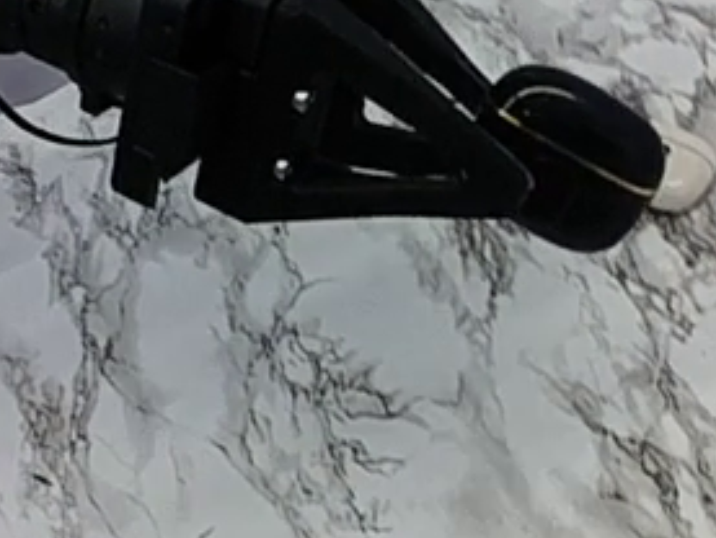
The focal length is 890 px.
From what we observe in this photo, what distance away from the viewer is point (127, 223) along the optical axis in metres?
0.527

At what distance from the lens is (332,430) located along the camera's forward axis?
0.397 m

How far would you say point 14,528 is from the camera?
1.333ft

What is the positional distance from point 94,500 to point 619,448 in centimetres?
24.1

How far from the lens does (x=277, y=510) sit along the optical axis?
0.379 metres

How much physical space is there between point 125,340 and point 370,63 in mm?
292

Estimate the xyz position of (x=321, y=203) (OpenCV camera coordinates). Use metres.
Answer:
(-0.010, -0.018, 0.246)

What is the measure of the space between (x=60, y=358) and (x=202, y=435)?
0.110 meters

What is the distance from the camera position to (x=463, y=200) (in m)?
0.239

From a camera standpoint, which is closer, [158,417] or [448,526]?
[448,526]

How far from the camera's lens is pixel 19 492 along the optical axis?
42.0cm

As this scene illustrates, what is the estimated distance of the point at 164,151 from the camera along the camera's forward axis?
8.94 inches

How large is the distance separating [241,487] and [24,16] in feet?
0.747

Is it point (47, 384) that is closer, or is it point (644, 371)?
point (644, 371)

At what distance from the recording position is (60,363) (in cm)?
46.9

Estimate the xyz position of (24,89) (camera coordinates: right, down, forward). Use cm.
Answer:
(-28.1, -14.7, 70.2)

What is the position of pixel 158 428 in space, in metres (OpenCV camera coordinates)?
(-0.097, 0.078, 0.424)

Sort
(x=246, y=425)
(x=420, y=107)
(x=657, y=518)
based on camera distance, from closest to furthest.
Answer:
(x=420, y=107) < (x=657, y=518) < (x=246, y=425)

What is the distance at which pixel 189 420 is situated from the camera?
1.383ft

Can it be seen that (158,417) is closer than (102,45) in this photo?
No

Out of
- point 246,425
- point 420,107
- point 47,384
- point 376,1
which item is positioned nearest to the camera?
point 420,107

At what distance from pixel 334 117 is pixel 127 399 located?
0.255 metres

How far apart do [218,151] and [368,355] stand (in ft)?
0.648
